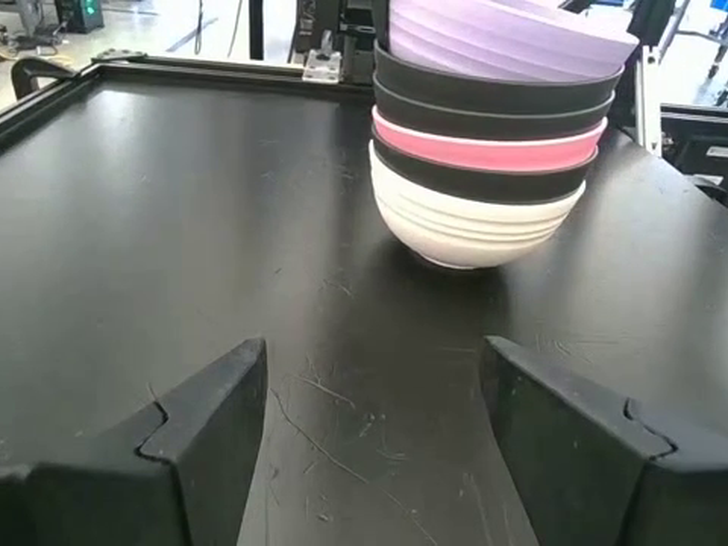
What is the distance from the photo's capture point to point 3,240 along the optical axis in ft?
1.108

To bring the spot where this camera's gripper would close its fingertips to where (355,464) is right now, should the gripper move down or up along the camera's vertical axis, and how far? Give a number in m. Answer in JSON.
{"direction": "down", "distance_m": 0.071}

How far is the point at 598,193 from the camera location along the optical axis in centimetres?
51.7

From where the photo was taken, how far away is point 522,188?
0.937 feet

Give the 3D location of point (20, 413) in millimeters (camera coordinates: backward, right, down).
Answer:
(-229, -170, 69)

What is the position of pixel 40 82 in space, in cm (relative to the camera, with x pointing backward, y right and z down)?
(-60.7, -42.0, -24.7)

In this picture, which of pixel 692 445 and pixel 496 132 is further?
pixel 496 132

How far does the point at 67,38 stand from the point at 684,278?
16.647 ft

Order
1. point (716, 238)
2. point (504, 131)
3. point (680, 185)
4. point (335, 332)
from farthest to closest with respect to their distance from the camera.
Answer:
1. point (680, 185)
2. point (716, 238)
3. point (335, 332)
4. point (504, 131)

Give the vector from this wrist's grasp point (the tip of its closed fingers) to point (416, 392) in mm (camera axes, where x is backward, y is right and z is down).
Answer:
(-163, 26, 46)

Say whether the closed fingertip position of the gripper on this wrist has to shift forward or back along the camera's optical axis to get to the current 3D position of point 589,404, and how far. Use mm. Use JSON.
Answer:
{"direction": "back", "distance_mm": 35}

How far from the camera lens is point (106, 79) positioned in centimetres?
65.0

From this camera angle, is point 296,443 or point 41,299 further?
point 41,299

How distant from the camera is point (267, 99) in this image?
25.55 inches

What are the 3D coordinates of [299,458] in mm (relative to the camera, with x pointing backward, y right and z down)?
(-231, -31, 88)

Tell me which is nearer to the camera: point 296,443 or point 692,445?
point 692,445

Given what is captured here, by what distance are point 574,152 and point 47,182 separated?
1.361ft

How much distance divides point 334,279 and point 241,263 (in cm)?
6.8

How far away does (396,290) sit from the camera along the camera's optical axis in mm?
344

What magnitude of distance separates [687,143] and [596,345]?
0.577m

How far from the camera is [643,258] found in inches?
16.51

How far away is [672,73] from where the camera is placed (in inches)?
170.99

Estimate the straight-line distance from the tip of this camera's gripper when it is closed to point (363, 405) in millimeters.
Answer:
159

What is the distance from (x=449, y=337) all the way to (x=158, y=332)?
0.178m

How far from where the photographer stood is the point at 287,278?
0.341m

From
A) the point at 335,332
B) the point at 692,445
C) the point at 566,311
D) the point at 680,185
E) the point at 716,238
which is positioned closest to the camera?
the point at 692,445

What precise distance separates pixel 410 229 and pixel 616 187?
318 mm
